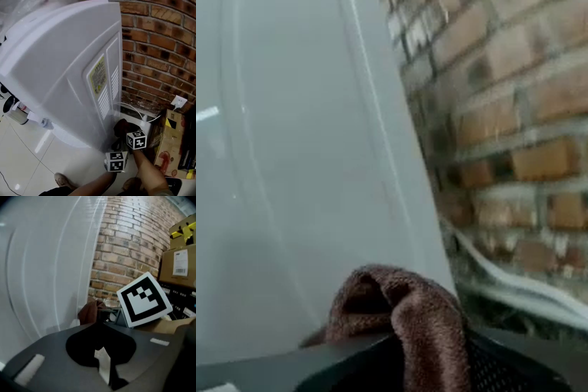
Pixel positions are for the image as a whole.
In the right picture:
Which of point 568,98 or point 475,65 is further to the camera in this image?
point 475,65

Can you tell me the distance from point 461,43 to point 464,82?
5.7 cm

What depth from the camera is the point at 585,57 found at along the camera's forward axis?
0.133 meters

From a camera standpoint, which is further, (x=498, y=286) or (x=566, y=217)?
(x=498, y=286)

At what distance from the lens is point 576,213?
0.584 feet

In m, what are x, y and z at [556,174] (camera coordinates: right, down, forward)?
(0.178, -0.028, 0.192)

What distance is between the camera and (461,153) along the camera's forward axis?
31.8 centimetres

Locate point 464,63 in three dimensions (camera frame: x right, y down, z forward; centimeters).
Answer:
(9.2, -18.8, 26.5)

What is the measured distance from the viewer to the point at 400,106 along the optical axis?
0.159m

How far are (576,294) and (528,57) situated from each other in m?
0.293

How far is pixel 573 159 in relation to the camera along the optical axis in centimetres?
17.1

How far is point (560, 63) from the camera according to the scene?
157mm

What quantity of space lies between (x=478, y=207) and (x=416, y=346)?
10.88 inches

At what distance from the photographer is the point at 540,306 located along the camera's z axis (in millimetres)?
225

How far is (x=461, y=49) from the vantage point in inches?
10.27

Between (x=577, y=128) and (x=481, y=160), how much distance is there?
0.453ft

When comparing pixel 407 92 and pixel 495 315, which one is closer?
pixel 495 315
